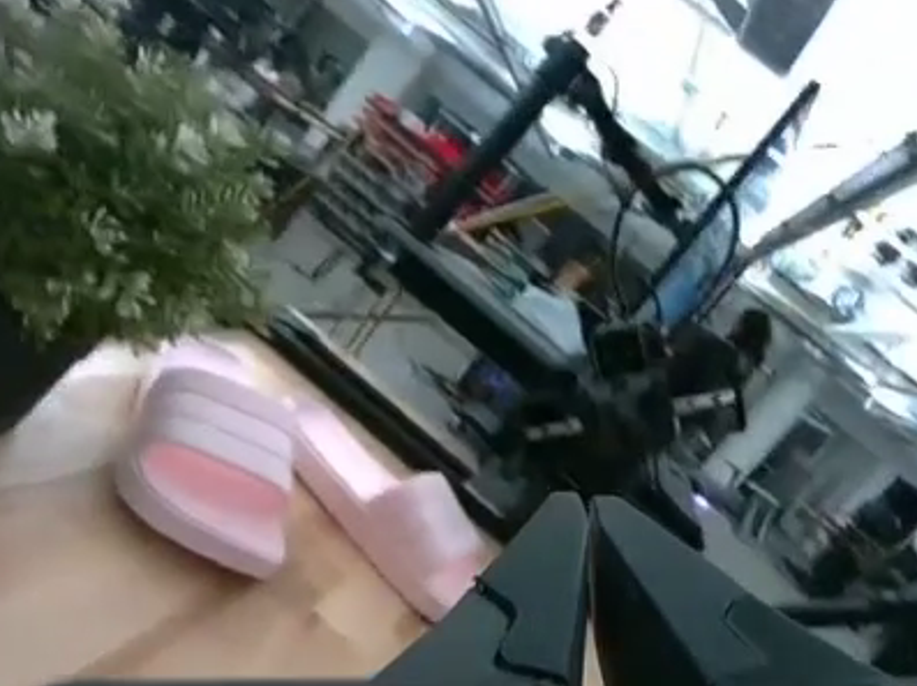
Question: Does the pink slide at pixel (202, 470) measure wider than 5.1 cm across? Answer in JSON.
Answer: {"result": true}

Question: Compute the depth of the plant in camera coordinates. Give it in cm. Roughly is fine. Answer in JSON.
Answer: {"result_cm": 30}

Question: Give me the depth of the pink slide at pixel (202, 470). Give it in cm. Roughly is fine. Answer in JSON.
Answer: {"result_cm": 43}

